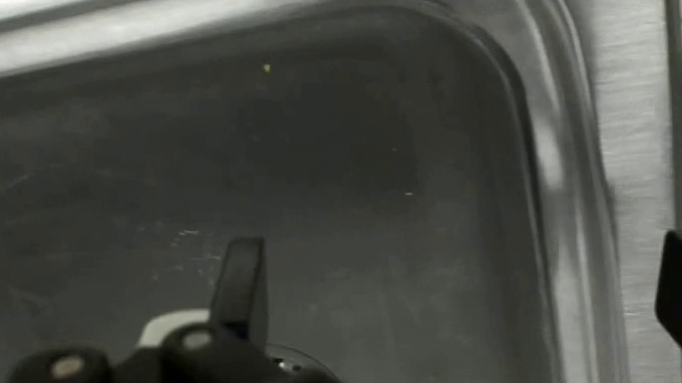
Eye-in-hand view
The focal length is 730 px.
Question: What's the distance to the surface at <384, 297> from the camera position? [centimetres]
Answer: 44.4 cm.

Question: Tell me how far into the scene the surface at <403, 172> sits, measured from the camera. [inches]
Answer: 15.9 in.

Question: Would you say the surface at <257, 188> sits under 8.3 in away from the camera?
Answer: No.

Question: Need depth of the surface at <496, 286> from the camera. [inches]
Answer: 17.0 in.

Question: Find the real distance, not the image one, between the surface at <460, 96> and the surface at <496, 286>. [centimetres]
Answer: 12.0 cm.

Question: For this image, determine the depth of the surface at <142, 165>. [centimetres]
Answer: 41.1 cm.

